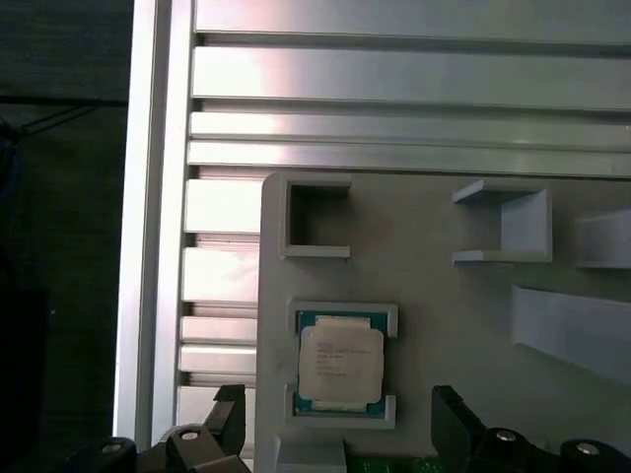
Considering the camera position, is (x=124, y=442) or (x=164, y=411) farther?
(x=164, y=411)

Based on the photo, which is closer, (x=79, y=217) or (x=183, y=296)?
(x=183, y=296)

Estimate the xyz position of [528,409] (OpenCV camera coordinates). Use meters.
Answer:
(0.119, 0.094, 0.215)

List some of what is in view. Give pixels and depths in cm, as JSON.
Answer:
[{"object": "grey fixture plate", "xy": [444, 297], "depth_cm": 21.7}, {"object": "cpu", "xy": [340, 364], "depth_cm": 20.0}]

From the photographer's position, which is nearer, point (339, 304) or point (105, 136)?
point (339, 304)

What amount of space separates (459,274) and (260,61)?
16.9 centimetres

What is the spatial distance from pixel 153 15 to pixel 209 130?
7.8cm

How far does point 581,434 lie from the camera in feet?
0.702

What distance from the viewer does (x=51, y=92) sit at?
1.102 meters

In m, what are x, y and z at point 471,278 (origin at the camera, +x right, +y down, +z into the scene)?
(0.088, 0.021, 0.217)

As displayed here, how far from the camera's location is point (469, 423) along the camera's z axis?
0.114m

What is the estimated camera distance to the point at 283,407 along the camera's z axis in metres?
0.214

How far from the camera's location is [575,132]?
227mm

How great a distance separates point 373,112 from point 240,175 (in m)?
0.087

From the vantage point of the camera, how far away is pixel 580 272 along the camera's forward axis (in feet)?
0.715

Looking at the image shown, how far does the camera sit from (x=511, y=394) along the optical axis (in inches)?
8.46

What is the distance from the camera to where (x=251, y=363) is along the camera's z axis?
22.3 centimetres

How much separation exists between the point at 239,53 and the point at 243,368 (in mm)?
184
